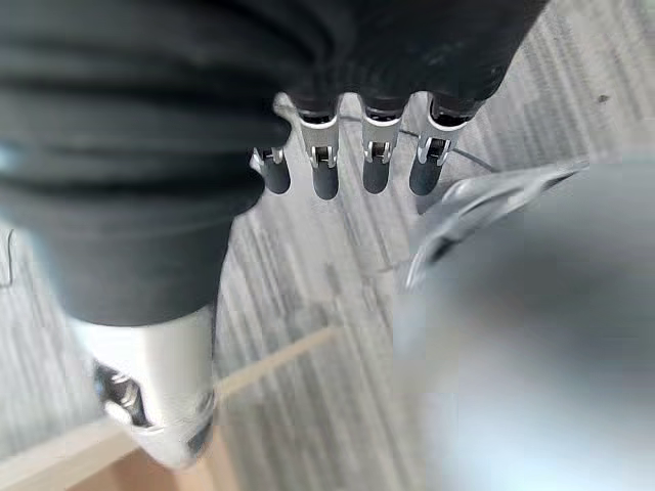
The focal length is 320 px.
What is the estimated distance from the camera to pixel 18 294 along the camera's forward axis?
114.6cm

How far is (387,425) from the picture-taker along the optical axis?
65.0 centimetres

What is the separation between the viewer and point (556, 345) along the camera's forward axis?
15.3cm

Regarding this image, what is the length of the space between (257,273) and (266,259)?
0.04 m

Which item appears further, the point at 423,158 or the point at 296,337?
the point at 296,337

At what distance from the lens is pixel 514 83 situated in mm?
539

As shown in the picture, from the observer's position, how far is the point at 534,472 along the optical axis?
14.1cm

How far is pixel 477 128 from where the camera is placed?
1.838 ft

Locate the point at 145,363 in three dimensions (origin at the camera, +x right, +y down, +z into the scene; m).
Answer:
(-0.031, 0.019, 0.061)

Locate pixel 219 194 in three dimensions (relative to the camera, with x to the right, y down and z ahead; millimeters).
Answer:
(-15, -11, 54)

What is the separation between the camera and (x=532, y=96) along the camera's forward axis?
0.53 meters

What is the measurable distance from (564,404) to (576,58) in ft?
2.01

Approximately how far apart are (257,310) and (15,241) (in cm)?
99.1

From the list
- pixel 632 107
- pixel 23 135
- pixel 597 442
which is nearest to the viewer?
pixel 23 135

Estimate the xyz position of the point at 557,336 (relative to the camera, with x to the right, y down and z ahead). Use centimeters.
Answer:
(11.7, 3.6, 15.4)

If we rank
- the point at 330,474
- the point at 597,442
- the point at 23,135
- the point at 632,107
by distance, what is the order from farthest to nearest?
1. the point at 330,474
2. the point at 632,107
3. the point at 597,442
4. the point at 23,135

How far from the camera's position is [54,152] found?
42 millimetres

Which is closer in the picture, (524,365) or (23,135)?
(23,135)

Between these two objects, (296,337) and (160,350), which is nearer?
(160,350)

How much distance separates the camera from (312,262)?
2.248ft

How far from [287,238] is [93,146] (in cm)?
66.3

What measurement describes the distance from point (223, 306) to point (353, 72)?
0.77 metres

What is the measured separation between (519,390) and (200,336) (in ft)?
0.54
